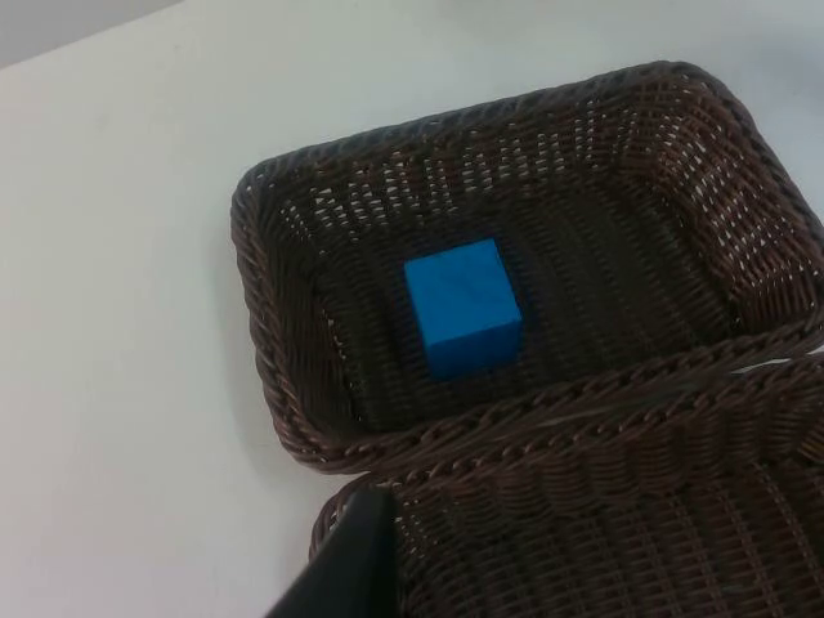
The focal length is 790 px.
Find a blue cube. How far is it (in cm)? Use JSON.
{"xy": [464, 305], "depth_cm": 39.6}
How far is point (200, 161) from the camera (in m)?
0.53
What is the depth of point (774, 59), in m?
0.55
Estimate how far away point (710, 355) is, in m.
0.38
